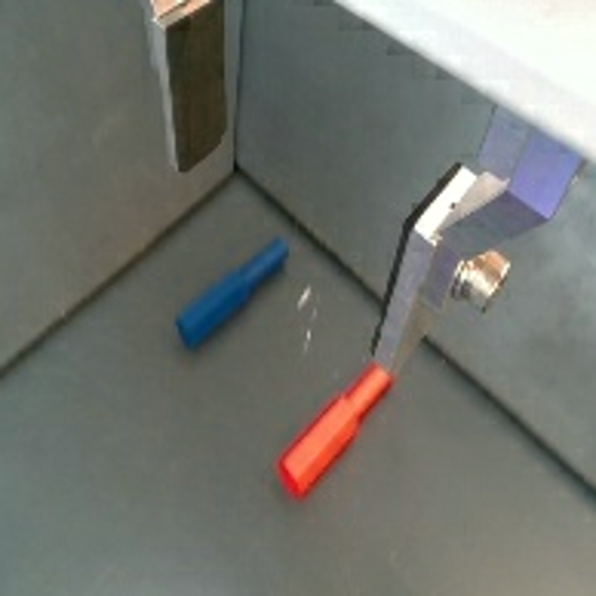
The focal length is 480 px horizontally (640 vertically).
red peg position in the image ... column 336, row 437
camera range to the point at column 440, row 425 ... 13 inches
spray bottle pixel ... no spray bottle in view
